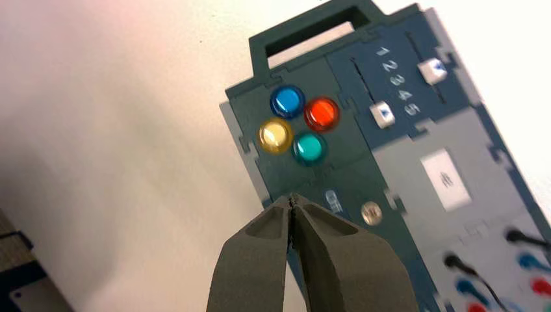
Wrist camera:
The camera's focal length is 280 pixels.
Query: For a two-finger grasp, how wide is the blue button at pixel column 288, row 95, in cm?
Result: 3.0 cm
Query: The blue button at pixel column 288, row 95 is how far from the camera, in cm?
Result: 24.9 cm
